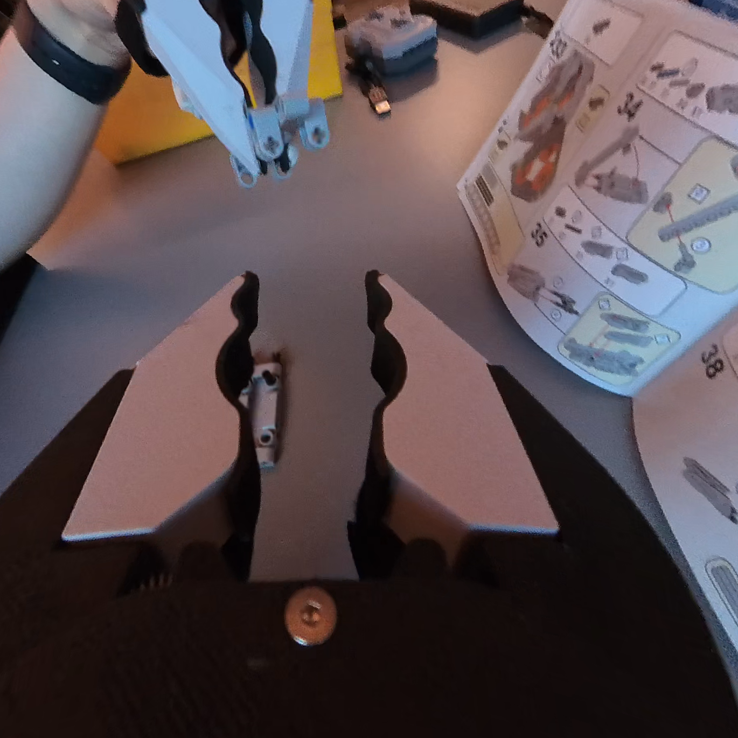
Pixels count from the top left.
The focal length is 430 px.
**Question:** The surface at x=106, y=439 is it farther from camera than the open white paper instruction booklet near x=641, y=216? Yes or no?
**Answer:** No.

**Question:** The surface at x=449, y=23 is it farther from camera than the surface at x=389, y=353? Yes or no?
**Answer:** Yes.

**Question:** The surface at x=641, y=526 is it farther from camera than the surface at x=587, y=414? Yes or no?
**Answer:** No.

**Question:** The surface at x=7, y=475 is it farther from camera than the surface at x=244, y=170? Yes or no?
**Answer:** Yes.

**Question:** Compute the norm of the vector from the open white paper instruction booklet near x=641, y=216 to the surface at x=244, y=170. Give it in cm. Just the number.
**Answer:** 14.8

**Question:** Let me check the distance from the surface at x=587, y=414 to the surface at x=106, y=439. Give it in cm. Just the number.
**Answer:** 19.3

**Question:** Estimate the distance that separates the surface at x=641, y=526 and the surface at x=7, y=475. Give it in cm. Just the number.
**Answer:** 30.5

